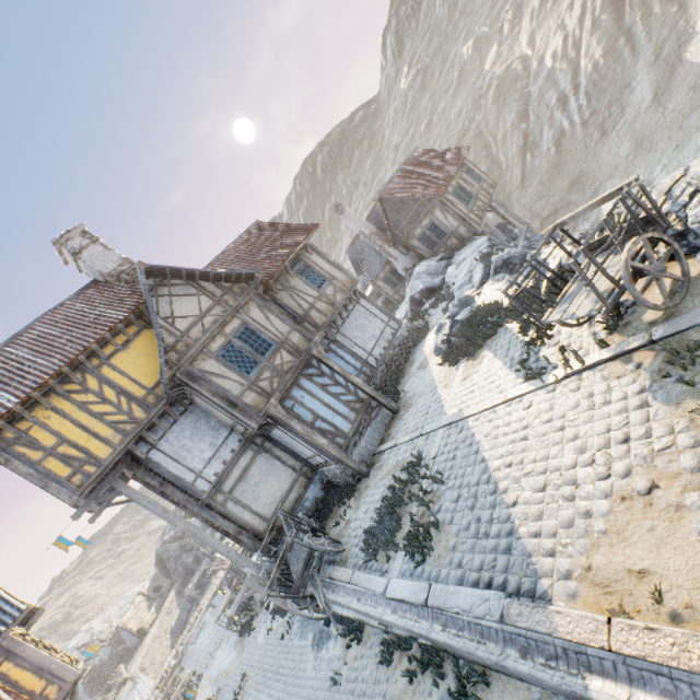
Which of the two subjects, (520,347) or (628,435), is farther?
(520,347)

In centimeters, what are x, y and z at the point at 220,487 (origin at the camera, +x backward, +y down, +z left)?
(-1214, 476, 450)

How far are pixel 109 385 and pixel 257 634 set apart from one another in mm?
18045

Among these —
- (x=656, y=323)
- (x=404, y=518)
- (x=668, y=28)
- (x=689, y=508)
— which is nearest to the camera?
(x=689, y=508)

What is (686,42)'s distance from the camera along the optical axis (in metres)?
27.0

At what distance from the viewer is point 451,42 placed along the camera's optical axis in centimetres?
7300

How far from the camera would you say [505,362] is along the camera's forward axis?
8625mm

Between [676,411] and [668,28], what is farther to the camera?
[668,28]

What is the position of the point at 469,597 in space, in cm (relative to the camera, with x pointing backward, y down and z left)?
(-515, 364, -176)

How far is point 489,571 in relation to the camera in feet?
17.3

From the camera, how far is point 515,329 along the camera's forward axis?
923 cm

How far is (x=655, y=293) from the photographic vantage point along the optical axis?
585 centimetres

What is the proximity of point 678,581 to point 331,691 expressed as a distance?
10972 mm

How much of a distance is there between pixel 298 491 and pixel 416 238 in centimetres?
1669

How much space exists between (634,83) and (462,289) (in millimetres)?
32590

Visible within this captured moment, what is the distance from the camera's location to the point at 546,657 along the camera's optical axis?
392 cm

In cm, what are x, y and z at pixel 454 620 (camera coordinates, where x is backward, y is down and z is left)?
(-522, 404, -156)

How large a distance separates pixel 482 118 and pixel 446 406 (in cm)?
5691

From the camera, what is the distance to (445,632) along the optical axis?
5238mm

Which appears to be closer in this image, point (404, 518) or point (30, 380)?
point (404, 518)

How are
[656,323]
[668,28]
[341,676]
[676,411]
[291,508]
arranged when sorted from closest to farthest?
[676,411] < [656,323] < [341,676] < [291,508] < [668,28]

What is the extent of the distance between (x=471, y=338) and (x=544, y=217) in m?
31.6

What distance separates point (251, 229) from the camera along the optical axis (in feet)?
58.1
